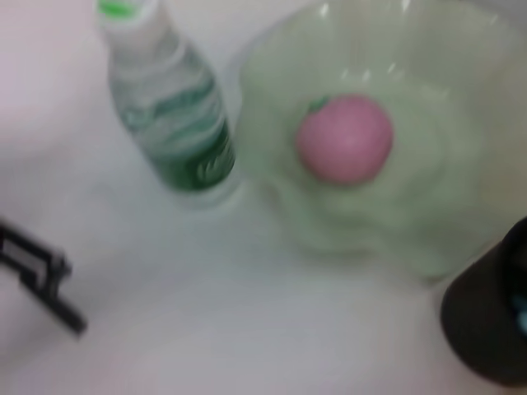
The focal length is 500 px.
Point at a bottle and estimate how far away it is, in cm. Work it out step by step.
Location: (169, 123)
Endpoints: (116, 111), (216, 82)
Apparent size = √((216 − 116)² + (111 − 82)²) = 104 px
Physical size ≈ 5.6 cm
Distance from the camera = focal length × physical size ÷ apparent size = 500 × 5.6 ÷ 104 = 26.9 cm
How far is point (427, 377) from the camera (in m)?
0.31
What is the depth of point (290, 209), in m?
0.34
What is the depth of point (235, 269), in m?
0.34
